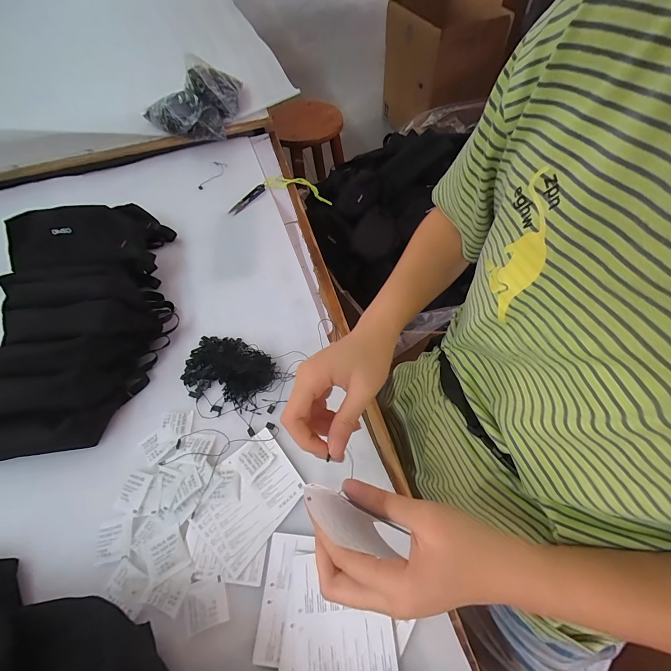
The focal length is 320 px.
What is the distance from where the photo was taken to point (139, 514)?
35.1 centimetres

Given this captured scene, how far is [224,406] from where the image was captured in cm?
41.6

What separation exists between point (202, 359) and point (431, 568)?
36.7 cm

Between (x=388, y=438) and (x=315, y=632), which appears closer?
(x=315, y=632)

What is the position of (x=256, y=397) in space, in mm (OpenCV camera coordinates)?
(-103, 80, 419)

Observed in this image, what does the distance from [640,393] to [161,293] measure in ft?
1.863

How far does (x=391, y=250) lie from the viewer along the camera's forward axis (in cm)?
77.0

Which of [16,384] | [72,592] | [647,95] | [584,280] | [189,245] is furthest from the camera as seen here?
[189,245]

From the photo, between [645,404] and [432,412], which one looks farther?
[432,412]

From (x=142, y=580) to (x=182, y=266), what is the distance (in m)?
0.437

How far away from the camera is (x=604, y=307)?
0.192 metres

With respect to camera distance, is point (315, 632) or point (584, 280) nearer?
point (584, 280)

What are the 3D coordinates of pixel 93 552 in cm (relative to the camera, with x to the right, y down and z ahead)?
(-25.6, 22.8, 33.9)

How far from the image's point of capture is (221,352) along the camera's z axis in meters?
0.447

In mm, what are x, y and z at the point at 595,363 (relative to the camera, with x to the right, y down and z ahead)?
(159, 17, 196)

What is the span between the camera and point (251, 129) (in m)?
0.747

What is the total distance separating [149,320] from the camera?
0.446 m

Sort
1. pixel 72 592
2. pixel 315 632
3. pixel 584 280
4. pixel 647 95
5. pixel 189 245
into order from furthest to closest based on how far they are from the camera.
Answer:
pixel 189 245 > pixel 72 592 > pixel 315 632 > pixel 584 280 > pixel 647 95

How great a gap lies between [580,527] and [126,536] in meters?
0.422

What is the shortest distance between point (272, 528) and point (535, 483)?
0.838 feet

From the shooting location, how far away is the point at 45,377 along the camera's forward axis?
381 millimetres

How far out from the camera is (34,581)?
329 mm

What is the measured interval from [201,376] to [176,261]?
9.48 inches
